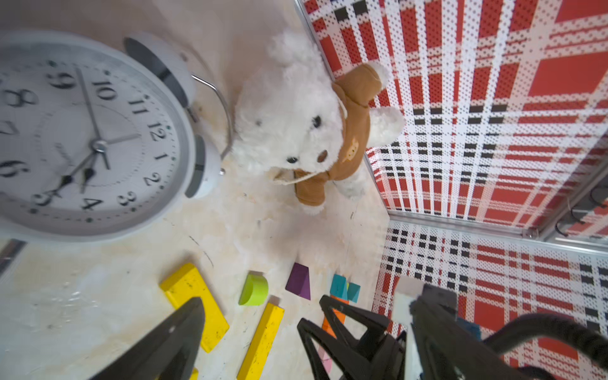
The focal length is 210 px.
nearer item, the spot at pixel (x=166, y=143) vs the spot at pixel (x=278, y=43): spot at pixel (x=166, y=143)
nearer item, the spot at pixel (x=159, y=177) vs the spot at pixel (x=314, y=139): spot at pixel (x=159, y=177)
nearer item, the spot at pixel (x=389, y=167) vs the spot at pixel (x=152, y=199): spot at pixel (x=152, y=199)
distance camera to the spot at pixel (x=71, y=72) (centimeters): 10.9
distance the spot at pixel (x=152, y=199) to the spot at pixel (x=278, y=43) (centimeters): 15.8
